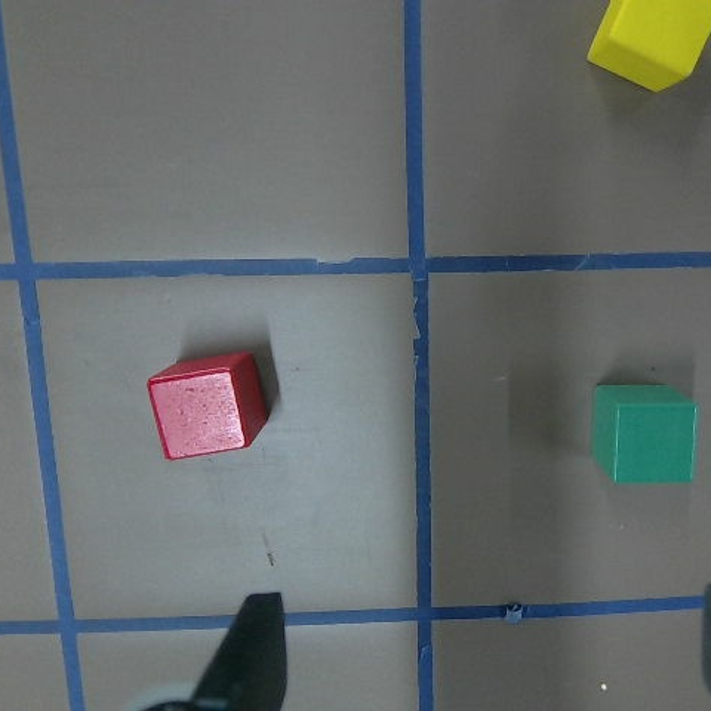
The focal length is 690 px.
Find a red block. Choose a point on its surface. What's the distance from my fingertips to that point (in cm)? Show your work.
Where the fingertips would meet: pixel (488, 604), depth ≈ 16.0 cm
Red block: pixel (209, 403), depth ≈ 38.6 cm
Ahead = object depth - fingertip depth = 38.6 - 16.0 = 22.6 cm
Right of the fingertips ≈ -13.9 cm
Down from the fingertips ≈ -3.2 cm
Distance = √(ahead² + right² + down²) = √(22.6² + (-13.9)² + (-3.2)²) = 26.7 cm
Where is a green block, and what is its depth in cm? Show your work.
Position in the image: (643, 422)
Edge pixels: (593, 434), (695, 434)
Span in the image = 695 - 593 = 102 px
Real span ≈ 6.3 cm
Depth = focal length × real span / span in the image = 690 × 6.3 / 102 = 42.6 cm
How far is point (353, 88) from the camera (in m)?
0.408
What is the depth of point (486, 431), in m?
0.452
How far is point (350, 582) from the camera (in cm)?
46.7
